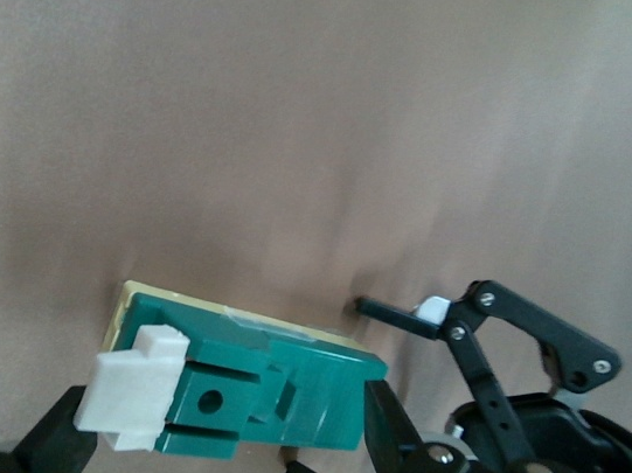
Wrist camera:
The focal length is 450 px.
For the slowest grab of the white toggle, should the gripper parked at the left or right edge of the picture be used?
Right.

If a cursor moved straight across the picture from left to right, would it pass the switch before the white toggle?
No.

